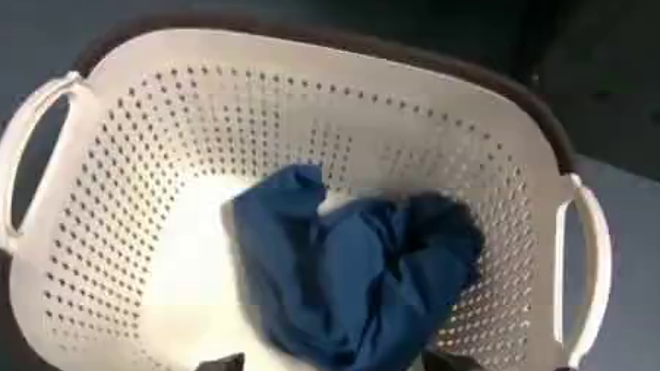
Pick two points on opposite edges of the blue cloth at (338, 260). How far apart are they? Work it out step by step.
True size ≈ 19.9 cm
Opposite edges: (275, 342), (386, 200)
Size in the image = √((386 - 275)² + (342 - 200)²) = 180 px
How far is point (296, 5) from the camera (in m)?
0.71
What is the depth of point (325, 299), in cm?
47.0
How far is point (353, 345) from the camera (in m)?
0.45
